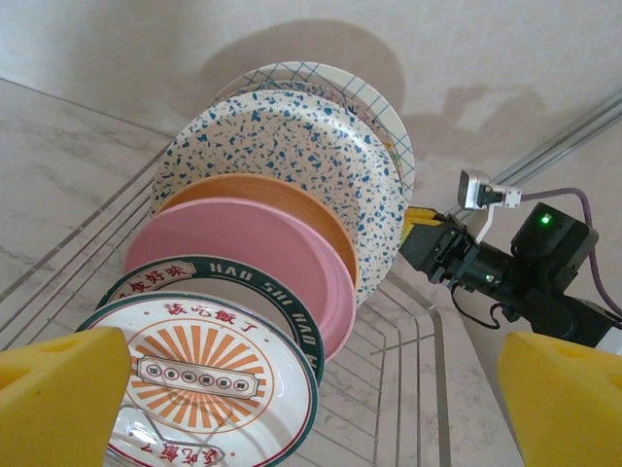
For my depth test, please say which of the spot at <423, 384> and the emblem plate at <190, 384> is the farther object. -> the spot at <423, 384>
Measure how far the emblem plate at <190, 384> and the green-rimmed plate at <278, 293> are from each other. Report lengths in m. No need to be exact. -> 0.10 m
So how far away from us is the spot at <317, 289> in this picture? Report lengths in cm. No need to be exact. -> 34 cm
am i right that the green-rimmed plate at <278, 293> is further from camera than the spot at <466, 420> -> nope
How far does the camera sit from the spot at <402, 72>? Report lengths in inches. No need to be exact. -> 21 in
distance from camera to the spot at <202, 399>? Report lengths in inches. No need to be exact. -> 11 in
